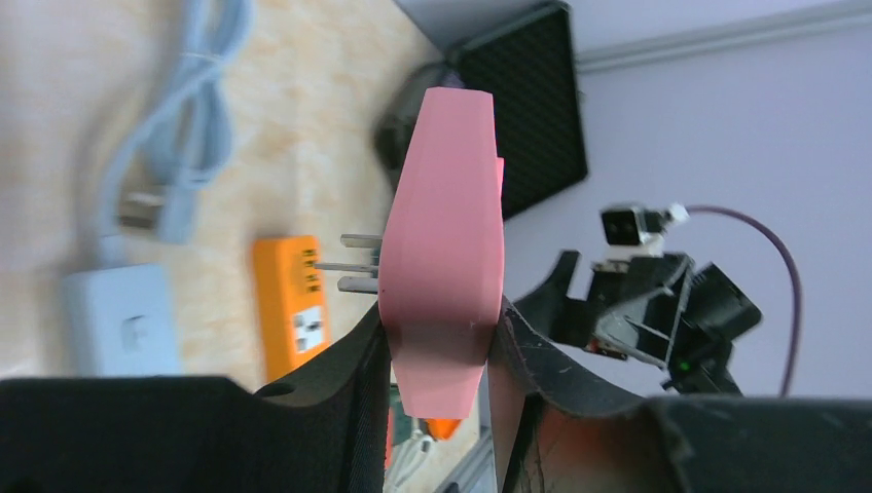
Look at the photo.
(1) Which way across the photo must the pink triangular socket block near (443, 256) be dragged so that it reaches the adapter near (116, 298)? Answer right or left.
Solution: left
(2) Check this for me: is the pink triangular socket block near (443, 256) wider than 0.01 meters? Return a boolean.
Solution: true
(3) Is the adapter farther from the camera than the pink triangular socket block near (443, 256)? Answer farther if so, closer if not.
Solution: farther
